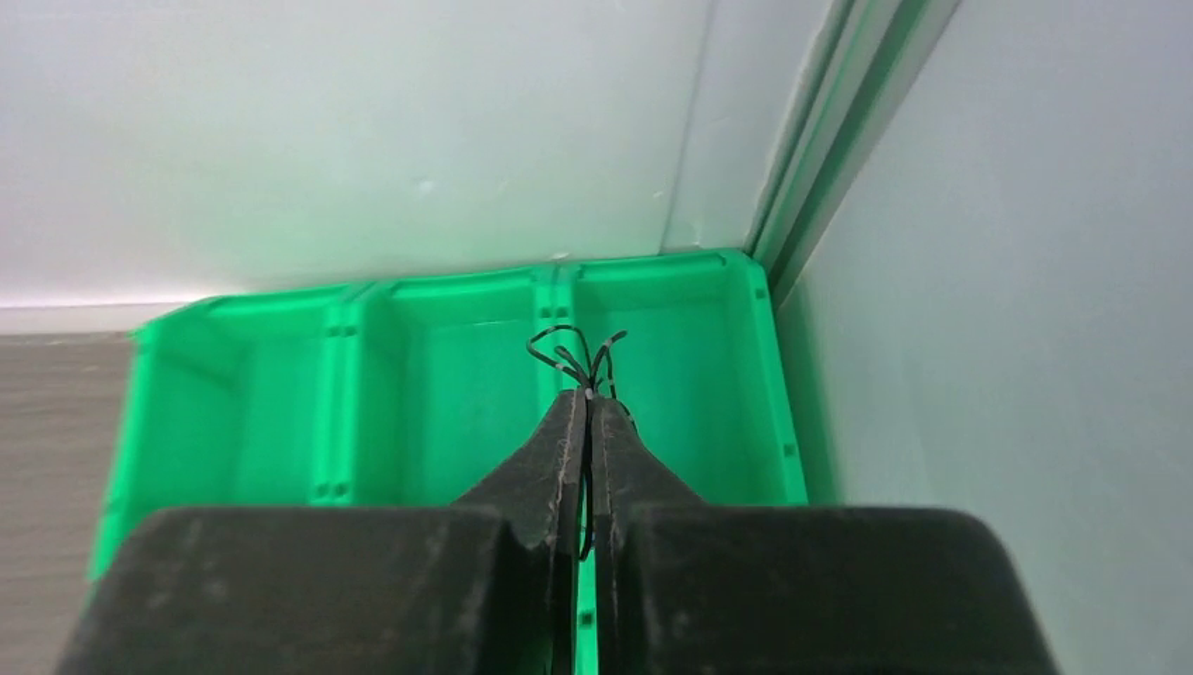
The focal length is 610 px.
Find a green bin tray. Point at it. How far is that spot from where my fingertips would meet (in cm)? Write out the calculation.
Where the fingertips would meet: at (587, 408), depth ≈ 14.9 cm
Green bin tray: at (336, 394), depth ≈ 33.1 cm
Ahead = object depth − fingertip depth = 33.1 − 14.9 = 18.2 cm
Right of the fingertips ≈ -14.0 cm
Down from the fingertips ≈ 1.3 cm
Total distance = √(ahead² + right² + down²) = √(18.2² + (-14.0)² + 1.3²) = 23.0 cm
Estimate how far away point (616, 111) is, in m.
0.280
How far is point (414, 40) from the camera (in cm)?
24.1
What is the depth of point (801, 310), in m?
0.362
